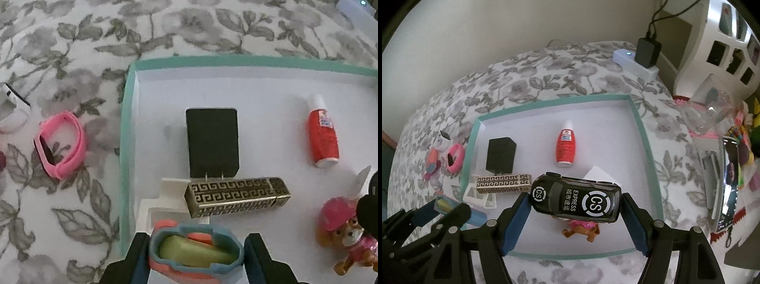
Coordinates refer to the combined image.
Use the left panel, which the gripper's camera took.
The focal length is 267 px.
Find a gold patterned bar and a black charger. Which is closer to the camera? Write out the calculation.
Gold patterned bar: at (238, 202), depth ≈ 17.8 cm
Black charger: at (212, 141), depth ≈ 20.0 cm
Compare the depths: 17.8 < 20.0
Answer: gold patterned bar
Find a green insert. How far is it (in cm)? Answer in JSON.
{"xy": [194, 256], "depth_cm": 10.2}
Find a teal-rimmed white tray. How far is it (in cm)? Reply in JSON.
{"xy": [127, 143], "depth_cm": 20.4}
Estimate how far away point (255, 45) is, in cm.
27.8
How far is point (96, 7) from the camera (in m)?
0.303
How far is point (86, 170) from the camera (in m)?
0.222
